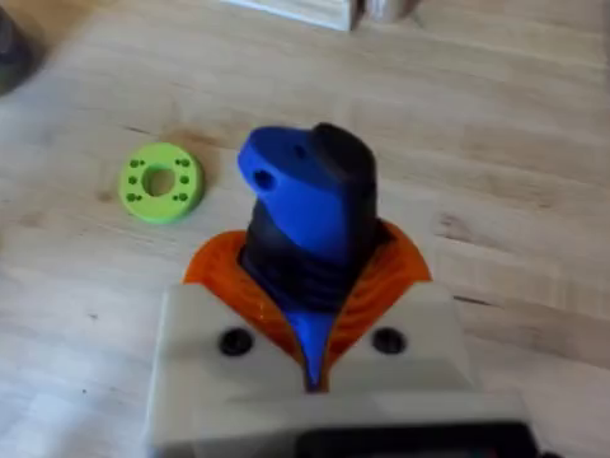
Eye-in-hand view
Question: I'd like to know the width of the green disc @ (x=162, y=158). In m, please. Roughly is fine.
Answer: Around 0.09 m, I'd say.

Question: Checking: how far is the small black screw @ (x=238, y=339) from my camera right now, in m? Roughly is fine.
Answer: Approximately 0.14 m.

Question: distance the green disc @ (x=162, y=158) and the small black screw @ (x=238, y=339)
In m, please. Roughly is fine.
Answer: Somewhere around 0.43 m.

